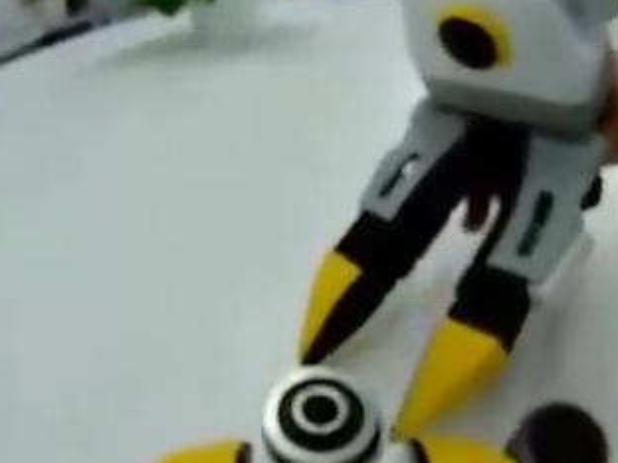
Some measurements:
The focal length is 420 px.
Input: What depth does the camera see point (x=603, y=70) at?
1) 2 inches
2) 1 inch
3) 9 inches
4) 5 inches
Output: 4
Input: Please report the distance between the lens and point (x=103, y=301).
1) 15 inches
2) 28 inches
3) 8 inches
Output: 3
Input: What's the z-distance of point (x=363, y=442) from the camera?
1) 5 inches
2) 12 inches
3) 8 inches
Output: 1
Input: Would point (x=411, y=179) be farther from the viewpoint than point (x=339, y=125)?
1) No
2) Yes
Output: 1
